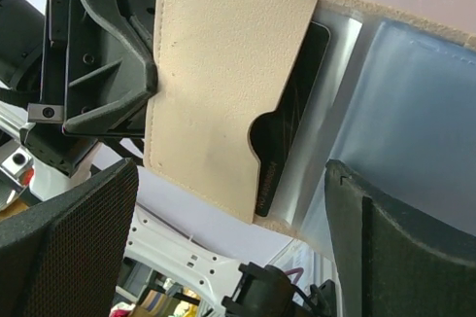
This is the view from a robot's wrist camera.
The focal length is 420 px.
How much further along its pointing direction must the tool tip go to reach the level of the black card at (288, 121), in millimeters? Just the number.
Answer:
13
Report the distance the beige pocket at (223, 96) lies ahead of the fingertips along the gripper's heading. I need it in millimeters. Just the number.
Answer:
21
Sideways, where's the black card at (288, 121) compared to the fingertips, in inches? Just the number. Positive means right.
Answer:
0.8
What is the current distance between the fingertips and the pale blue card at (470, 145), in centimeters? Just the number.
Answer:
7.7
